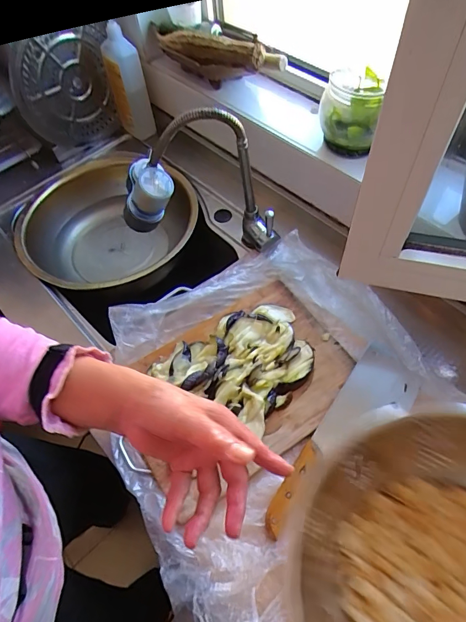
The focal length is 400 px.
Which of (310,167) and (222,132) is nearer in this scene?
(310,167)

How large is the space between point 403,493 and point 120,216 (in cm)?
81.9

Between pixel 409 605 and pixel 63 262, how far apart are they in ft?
2.88

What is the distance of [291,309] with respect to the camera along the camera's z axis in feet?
2.16

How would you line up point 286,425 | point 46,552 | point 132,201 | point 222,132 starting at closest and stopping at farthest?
point 46,552
point 286,425
point 132,201
point 222,132

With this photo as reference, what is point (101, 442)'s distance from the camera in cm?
60.0

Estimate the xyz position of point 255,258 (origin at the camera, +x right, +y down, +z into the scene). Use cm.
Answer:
(4.2, -9.6, 72.3)

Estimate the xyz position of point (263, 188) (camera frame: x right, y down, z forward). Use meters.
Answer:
(0.060, -0.246, 0.797)

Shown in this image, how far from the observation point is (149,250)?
94.4cm

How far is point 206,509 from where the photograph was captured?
34.7cm

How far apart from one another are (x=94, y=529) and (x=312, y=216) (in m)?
1.06

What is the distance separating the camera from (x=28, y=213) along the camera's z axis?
870 millimetres

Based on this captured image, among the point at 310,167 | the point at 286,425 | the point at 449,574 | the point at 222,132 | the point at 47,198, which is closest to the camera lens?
the point at 449,574

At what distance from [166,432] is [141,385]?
46mm

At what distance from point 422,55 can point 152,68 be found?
670mm

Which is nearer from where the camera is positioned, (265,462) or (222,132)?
(265,462)

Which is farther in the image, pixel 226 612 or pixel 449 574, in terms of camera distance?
pixel 226 612

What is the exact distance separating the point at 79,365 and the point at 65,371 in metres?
0.01

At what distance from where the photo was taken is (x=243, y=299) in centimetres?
66.8

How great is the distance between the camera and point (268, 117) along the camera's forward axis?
86.6 cm

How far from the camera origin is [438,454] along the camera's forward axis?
31.5cm

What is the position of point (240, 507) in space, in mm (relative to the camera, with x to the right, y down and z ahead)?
(6, 170, 345)

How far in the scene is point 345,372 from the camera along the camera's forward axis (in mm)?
600
